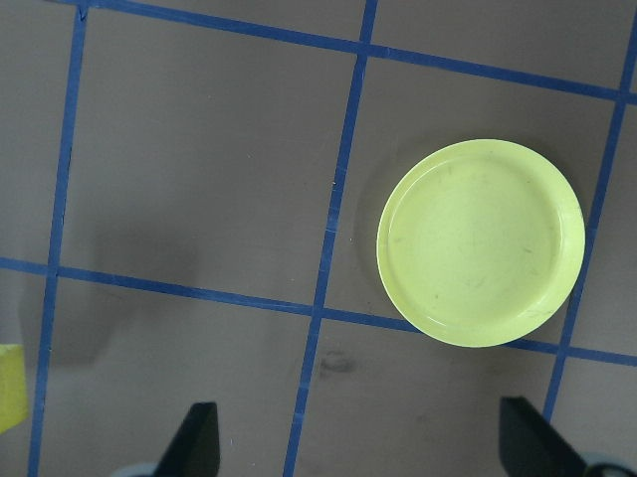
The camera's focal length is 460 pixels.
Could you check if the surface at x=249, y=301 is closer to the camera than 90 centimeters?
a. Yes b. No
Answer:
a.
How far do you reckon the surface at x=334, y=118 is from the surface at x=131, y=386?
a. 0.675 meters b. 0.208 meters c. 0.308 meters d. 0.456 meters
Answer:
c.
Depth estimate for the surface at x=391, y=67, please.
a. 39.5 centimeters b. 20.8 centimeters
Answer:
a.
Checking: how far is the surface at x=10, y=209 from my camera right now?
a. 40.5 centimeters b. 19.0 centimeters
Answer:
a.
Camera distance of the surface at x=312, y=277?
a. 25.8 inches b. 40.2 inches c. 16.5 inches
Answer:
c.
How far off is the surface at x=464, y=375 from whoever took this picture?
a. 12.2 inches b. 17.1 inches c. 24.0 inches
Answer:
b.
